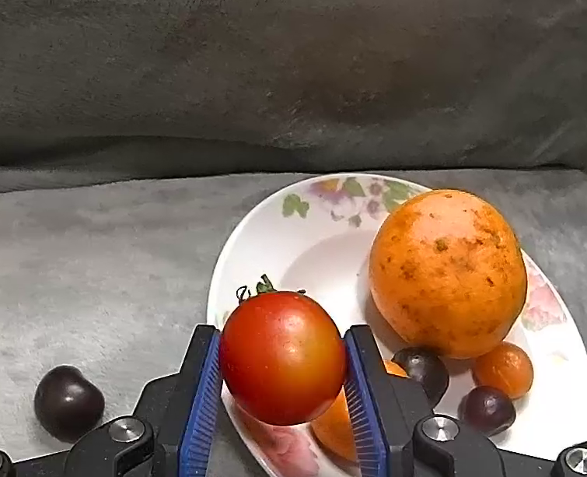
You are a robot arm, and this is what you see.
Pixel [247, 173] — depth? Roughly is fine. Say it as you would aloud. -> Twenty-five centimetres
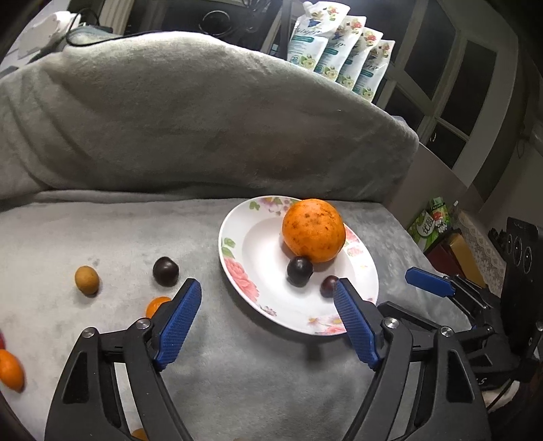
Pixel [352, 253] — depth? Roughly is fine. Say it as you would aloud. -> Twenty-four centimetres
